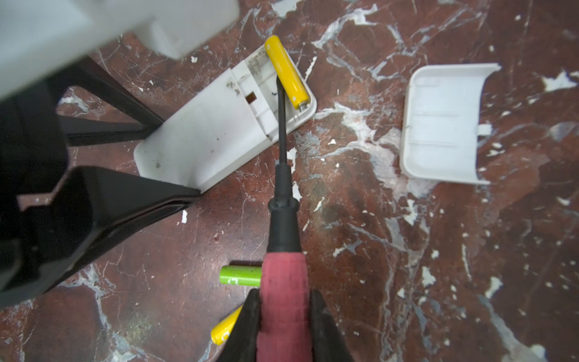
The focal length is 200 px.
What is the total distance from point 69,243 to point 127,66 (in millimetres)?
171

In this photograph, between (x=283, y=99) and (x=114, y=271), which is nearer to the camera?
(x=283, y=99)

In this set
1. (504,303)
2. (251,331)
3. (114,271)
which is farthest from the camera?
(114,271)

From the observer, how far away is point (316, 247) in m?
0.124

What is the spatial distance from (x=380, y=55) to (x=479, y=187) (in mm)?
88

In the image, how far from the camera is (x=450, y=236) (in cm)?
10.7

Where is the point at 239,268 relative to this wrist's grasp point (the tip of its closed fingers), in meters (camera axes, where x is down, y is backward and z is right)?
(0.000, -0.034, -0.025)

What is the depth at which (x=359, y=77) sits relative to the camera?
0.126m

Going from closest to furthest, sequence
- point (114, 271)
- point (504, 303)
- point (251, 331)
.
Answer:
point (251, 331) < point (504, 303) < point (114, 271)

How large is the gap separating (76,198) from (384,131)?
0.142 metres

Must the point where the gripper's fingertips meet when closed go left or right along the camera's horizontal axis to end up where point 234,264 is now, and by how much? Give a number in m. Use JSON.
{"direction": "left", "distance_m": 0.031}

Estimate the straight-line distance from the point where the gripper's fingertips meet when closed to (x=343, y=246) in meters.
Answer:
0.047

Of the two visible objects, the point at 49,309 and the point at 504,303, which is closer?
the point at 504,303

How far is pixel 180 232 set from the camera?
0.149 meters

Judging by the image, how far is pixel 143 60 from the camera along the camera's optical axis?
17.4cm

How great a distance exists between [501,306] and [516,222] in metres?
0.039

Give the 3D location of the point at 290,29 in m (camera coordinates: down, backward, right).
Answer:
(-0.099, -0.141, 0.006)

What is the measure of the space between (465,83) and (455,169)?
0.043 m

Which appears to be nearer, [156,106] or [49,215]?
[49,215]

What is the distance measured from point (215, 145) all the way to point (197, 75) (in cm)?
6.8

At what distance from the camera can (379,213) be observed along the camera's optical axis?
11.6cm

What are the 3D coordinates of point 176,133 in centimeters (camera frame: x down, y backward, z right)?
(-3.1, -13.6, -7.0)

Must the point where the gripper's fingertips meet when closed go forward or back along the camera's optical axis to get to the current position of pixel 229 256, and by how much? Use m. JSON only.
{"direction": "forward", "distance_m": 0.043}

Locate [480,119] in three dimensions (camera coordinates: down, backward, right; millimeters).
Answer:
(-31, -108, 105)

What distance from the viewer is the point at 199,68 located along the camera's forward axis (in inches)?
6.22

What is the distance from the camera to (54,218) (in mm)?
70

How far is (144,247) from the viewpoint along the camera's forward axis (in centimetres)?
15.7
